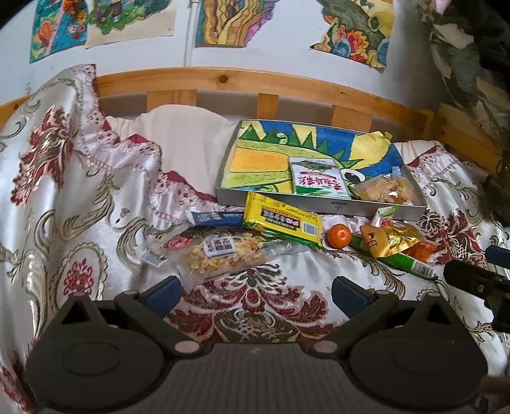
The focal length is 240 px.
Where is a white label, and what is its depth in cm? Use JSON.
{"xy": [218, 246], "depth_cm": 24.0}
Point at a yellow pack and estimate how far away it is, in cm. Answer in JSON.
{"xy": [266, 214], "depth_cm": 28.0}
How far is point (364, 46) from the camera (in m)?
0.464
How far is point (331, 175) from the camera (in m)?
0.405
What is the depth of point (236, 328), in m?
0.197
